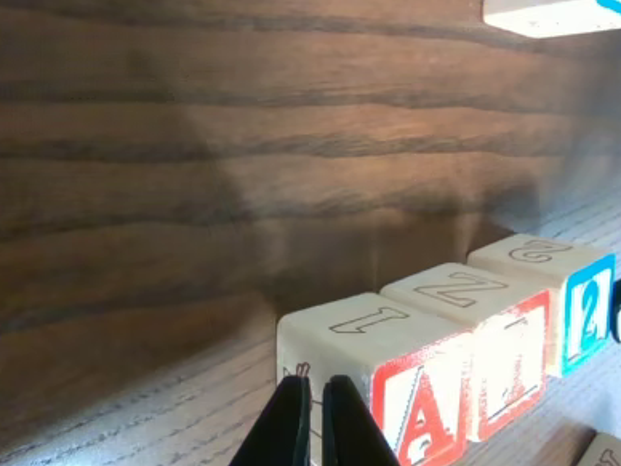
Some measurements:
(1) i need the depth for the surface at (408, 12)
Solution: 12.4 centimeters.
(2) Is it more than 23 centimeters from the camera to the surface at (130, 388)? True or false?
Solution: False
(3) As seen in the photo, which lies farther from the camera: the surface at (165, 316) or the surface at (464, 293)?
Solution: Probably the surface at (464, 293).
